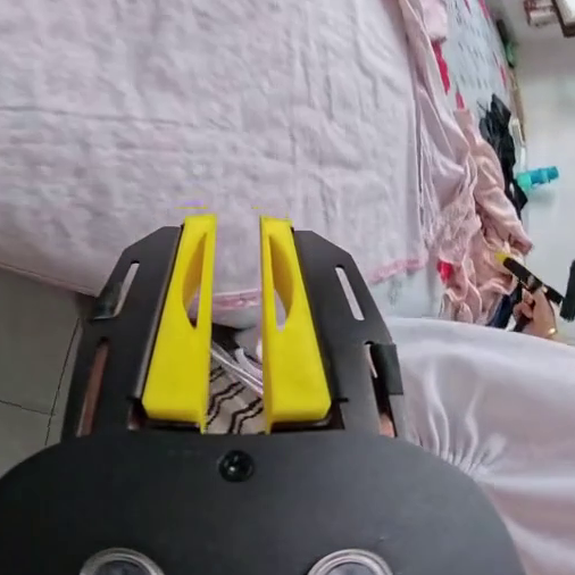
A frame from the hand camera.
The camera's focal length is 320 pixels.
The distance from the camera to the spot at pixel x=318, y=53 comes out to 12.2 inches.
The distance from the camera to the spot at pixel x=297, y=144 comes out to 12.1 inches.
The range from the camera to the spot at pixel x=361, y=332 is 3.4 inches.
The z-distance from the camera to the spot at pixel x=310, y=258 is 4.0 inches.
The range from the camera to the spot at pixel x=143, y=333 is 3.0 inches.
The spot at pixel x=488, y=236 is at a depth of 32.0 inches.
